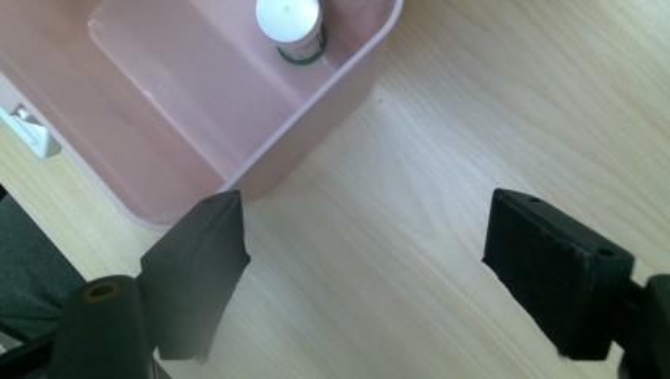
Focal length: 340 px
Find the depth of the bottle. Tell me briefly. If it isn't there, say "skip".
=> The distance between the lens and the bottle is 21.1 cm.
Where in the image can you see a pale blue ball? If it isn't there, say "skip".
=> skip
